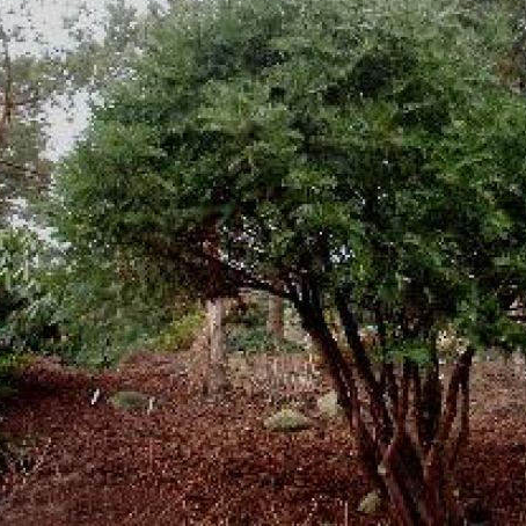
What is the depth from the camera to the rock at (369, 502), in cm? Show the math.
Opposite edges: (373, 489), (373, 516)
True size across the line of sight ≈ 16.9 cm
Size in the image = 516 - 489 = 27 px
Focal length ≈ 930 px
Distance from the camera = focal length * true size / size in the image = 930 * 16.9 / 27 = 582.1 cm
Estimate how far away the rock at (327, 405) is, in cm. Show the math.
Opposite edges: (324, 393), (334, 419)
True size across the line of sight ≈ 25.9 cm
Size in the image = sqrt((334 - 324)^2 + (419 - 393)^2) = 28 px
Distance from the camera = focal length * true size / size in the image = 930 * 25.9 / 28 = 860.2 cm
